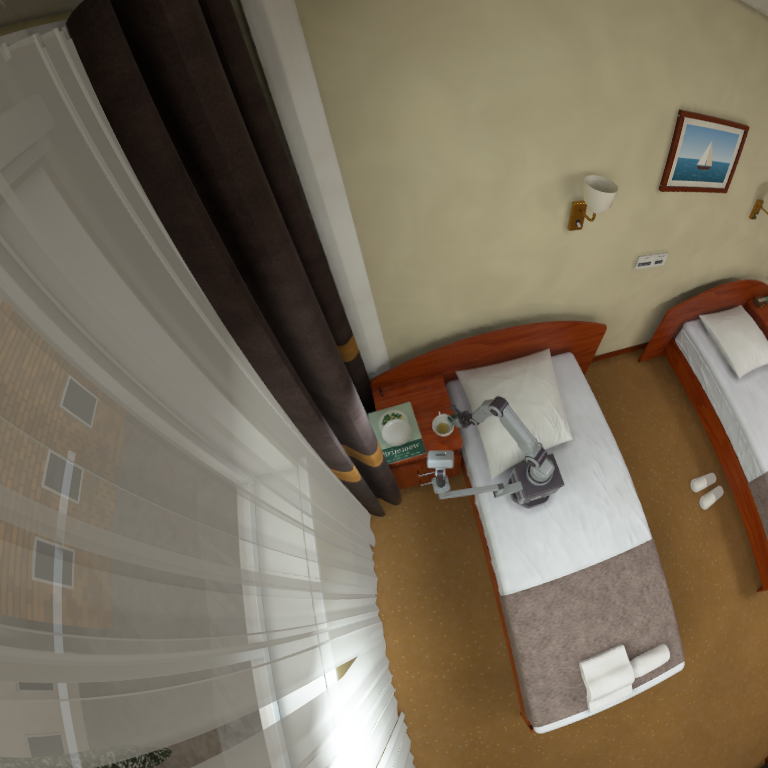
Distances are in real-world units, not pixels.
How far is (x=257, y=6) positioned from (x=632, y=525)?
254.8 cm

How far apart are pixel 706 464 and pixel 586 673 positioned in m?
1.788

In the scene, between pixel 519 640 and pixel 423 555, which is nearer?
pixel 519 640

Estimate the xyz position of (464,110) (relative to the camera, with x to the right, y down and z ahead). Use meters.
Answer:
(0.274, -0.931, 1.028)

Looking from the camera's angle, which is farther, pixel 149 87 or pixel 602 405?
pixel 602 405

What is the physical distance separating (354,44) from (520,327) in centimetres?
154.2

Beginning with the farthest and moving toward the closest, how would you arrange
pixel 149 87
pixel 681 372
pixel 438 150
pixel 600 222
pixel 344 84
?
pixel 681 372
pixel 600 222
pixel 438 150
pixel 344 84
pixel 149 87

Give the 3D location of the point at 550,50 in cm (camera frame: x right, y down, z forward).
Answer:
(56.2, -112.5, 82.7)

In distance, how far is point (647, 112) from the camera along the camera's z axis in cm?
99.8

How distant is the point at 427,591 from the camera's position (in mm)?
1969

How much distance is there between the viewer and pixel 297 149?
3.413 ft

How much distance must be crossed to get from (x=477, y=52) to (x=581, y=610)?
2.274 m

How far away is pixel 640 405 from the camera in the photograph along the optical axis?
91.59 inches

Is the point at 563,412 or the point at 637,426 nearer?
the point at 563,412

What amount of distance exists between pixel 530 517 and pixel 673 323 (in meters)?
1.799

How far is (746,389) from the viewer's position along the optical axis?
173.0 centimetres

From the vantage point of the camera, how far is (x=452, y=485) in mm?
2294

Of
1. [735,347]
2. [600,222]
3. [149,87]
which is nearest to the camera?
[149,87]

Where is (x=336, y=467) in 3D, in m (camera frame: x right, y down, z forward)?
(-0.187, 0.328, 1.447)

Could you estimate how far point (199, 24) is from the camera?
1.004 feet

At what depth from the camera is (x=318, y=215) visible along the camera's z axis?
127.3cm

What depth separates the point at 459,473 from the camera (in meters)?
2.254

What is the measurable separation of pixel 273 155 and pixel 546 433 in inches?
66.60
